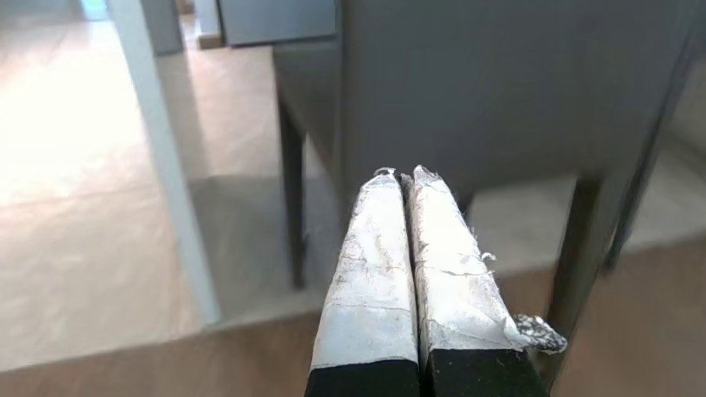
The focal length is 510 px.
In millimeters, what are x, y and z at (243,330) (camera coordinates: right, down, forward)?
(-239, 288, 1095)

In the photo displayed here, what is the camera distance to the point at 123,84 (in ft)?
7.014

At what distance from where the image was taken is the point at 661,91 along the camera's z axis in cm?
55.0

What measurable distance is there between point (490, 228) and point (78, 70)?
194.7cm

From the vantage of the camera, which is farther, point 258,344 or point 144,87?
point 258,344

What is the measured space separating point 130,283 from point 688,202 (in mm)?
1558

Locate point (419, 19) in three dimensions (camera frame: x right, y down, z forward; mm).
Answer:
(55, -149, 426)

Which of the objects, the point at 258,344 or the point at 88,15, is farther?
the point at 88,15

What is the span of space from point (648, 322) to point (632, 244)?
0.900 feet

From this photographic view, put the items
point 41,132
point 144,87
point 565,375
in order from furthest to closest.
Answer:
point 41,132 → point 565,375 → point 144,87

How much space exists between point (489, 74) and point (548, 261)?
2.998 feet

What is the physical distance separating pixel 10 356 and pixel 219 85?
4.556ft

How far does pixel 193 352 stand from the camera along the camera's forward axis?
3.419 ft

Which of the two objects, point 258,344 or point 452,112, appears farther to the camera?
point 258,344

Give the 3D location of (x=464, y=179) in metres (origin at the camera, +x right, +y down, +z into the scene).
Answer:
(0.121, -0.021, 0.549)

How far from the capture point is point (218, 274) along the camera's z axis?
1231mm

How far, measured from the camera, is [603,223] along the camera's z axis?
670mm

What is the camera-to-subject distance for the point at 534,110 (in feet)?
1.703

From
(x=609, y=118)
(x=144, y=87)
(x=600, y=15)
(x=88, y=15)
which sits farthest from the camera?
(x=88, y=15)

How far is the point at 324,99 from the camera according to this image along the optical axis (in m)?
0.709

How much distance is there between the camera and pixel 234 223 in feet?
4.588

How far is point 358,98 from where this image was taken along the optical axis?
455 mm

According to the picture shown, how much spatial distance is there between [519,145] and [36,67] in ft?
8.043
